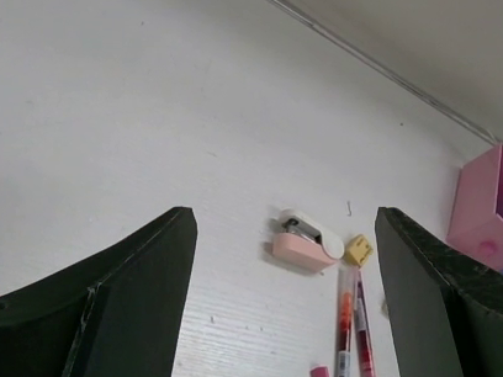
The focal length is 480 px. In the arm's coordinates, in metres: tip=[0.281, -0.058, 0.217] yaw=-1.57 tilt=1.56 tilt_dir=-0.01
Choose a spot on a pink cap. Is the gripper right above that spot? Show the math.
Pink cap: pixel (319, 375)
Spot straight below the gripper: (80, 370)
Offset right in the picture ≈ 0.179 m
Offset up in the picture ≈ 0.025 m
Picture right, in the arm's axes = (cos(yaw), sin(yaw)) = (cos(-1.57), sin(-1.57)) = (0.001, -1.000)
Picture up, in the arm's axes = (-sin(yaw), cos(yaw)) = (1.000, 0.001)
Move = offset right × picture right + offset up × picture up = 0.179 × (0.001, -1.000) + 0.025 × (1.000, 0.001) = (0.025, -0.179) m
Target = tip + move = (0.281, -0.058) + (0.025, -0.179) = (0.306, -0.237) m
Distance to move = √(0.025² + (-0.179)²) = 0.181 m
Lined up (within 0.02 m)? 0.181 ≥ 0.02, so no
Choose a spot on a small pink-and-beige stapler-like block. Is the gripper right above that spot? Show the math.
Small pink-and-beige stapler-like block: pixel (303, 243)
Spot straight below the gripper: (80, 370)
Offset right in the picture ≈ 0.148 m
Offset up in the picture ≈ 0.123 m
Picture right, in the arm's axes = (cos(yaw), sin(yaw)) = (cos(-1.57), sin(-1.57)) = (0.001, -1.000)
Picture up, in the arm's axes = (-sin(yaw), cos(yaw)) = (1.000, 0.001)
Move = offset right × picture right + offset up × picture up = 0.148 × (0.001, -1.000) + 0.123 × (1.000, 0.001) = (0.123, -0.148) m
Target = tip + move = (0.281, -0.058) + (0.123, -0.148) = (0.404, -0.206) m
Distance to move = √(0.123² + (-0.148)²) = 0.192 m
Lined up (within 0.02 m)? 0.192 ≥ 0.02, so no
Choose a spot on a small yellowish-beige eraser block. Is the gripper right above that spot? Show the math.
Small yellowish-beige eraser block: pixel (358, 251)
Spot straight below the gripper: (80, 370)
Offset right in the picture ≈ 0.223 m
Offset up in the picture ≈ 0.144 m
Picture right, in the arm's axes = (cos(yaw), sin(yaw)) = (cos(-1.57), sin(-1.57)) = (0.001, -1.000)
Picture up, in the arm's axes = (-sin(yaw), cos(yaw)) = (1.000, 0.001)
Move = offset right × picture right + offset up × picture up = 0.223 × (0.001, -1.000) + 0.144 × (1.000, 0.001) = (0.144, -0.223) m
Target = tip + move = (0.281, -0.058) + (0.144, -0.223) = (0.425, -0.281) m
Distance to move = √(0.144² + (-0.223)²) = 0.265 m
Lined up (within 0.02 m)? 0.265 ≥ 0.02, so no
